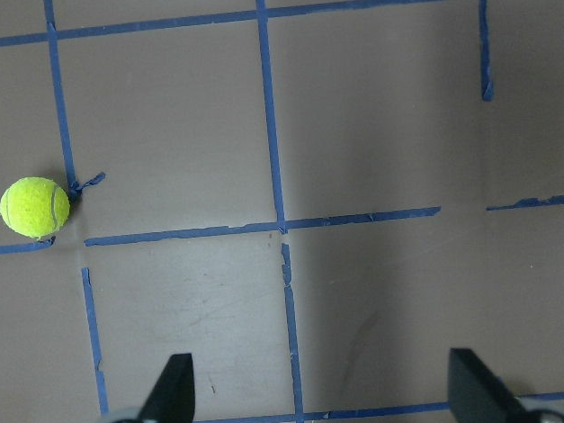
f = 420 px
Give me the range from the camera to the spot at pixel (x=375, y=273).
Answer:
It's about 19.4 in away.
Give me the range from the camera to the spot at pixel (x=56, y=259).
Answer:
It's about 19.7 in away.
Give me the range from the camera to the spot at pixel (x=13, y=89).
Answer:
It's about 18.9 in away.
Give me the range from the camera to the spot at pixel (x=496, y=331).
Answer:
It's about 19.5 in away.
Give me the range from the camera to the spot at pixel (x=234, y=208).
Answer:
It's about 19.2 in away.
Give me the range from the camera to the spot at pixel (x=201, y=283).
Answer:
It's about 19.7 in away.
